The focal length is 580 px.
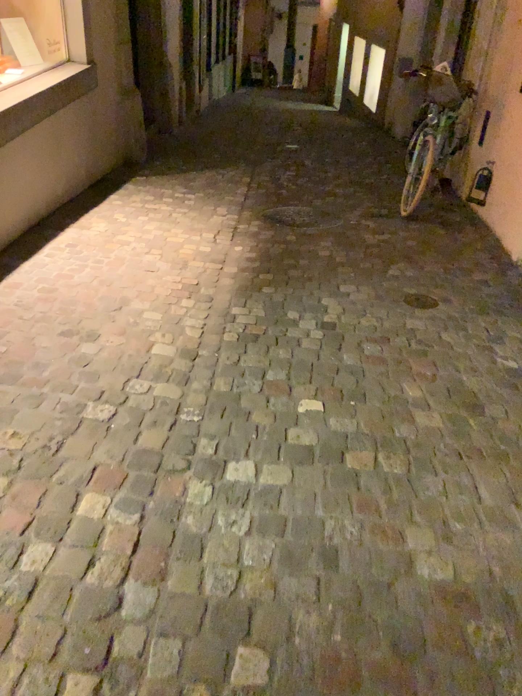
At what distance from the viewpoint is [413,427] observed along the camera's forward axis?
2.12 m

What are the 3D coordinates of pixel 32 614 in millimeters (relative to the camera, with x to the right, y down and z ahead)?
(-529, 637, 1345)

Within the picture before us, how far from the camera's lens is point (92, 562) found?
1496 mm

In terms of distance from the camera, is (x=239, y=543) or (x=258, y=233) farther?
(x=258, y=233)

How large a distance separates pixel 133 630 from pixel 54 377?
1131 mm

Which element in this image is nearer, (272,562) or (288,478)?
(272,562)

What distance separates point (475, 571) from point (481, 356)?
1.29 m

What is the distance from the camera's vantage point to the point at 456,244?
13.1 feet

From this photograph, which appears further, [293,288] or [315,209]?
[315,209]

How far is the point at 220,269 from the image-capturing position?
3.43 meters

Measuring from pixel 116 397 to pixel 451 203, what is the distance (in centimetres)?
374

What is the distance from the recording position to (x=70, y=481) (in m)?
1.74

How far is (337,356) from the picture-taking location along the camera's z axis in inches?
101

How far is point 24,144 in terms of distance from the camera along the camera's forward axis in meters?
3.44

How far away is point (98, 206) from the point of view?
14.0ft

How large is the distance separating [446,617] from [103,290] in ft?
7.24

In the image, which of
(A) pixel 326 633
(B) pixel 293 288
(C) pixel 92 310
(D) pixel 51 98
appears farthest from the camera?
(D) pixel 51 98

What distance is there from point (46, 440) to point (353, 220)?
10.6 ft

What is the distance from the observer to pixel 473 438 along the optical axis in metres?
2.08

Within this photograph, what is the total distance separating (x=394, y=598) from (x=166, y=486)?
0.73 meters

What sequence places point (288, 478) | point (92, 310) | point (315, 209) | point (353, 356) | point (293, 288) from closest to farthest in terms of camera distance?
point (288, 478) < point (353, 356) < point (92, 310) < point (293, 288) < point (315, 209)

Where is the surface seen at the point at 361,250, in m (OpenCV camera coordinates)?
(0.68, -0.61, 3.88)

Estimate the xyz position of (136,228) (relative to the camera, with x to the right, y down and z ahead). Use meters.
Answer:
(-0.84, -0.76, 3.91)
